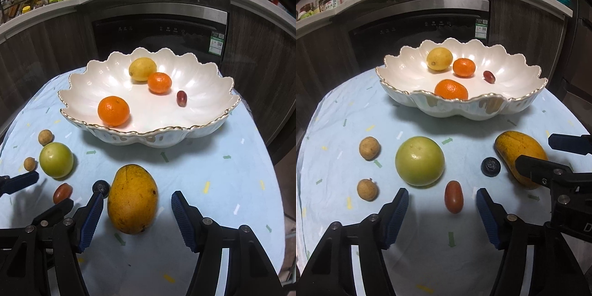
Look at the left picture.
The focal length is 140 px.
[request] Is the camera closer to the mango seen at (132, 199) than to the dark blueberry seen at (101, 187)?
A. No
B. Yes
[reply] B
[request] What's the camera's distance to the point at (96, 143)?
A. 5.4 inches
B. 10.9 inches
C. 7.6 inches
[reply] C
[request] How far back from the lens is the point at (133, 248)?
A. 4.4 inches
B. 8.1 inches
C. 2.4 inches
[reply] A
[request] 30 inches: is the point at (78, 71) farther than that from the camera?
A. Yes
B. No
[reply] B
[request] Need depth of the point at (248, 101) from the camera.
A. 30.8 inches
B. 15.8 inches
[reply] B
